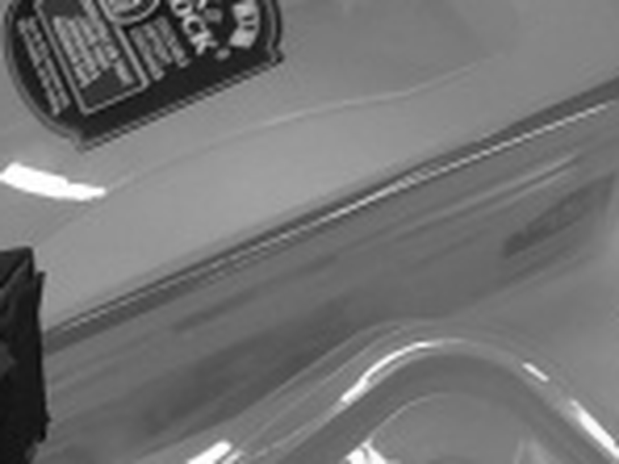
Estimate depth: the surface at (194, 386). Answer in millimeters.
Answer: 199 millimetres
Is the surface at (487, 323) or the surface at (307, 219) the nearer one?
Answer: the surface at (307, 219)
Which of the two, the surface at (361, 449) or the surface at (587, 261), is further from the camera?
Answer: the surface at (587, 261)
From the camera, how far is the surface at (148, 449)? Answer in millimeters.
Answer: 211 millimetres
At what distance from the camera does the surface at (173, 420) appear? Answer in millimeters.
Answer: 205 millimetres
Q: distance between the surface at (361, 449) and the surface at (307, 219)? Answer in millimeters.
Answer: 55 millimetres
